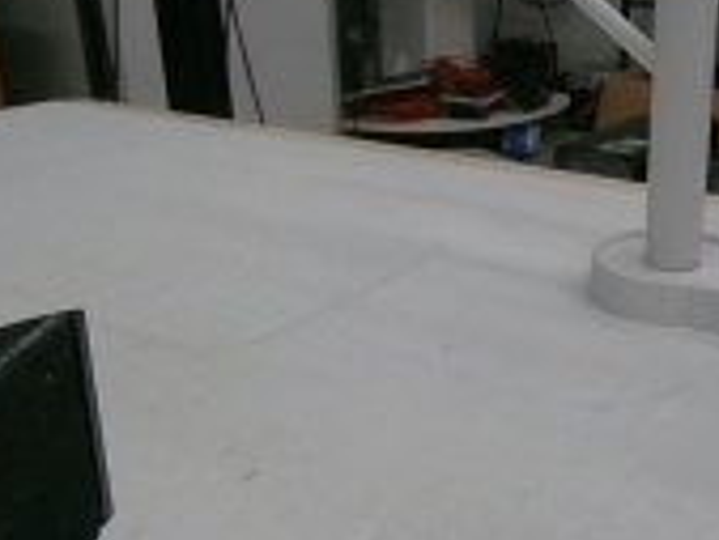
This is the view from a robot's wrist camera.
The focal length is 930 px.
farther from viewpoint point <678, 452> vs point <368, 108>:
point <368, 108>
farther from viewpoint point <121, 435> vs point <431, 520>:
point <121, 435>
farther from viewpoint point <346, 227> vs point <491, 133>:
point <491, 133>
point <440, 261> depth value:
14.7 inches
distance from point <431, 520> to point <346, 227>:
8.8 inches
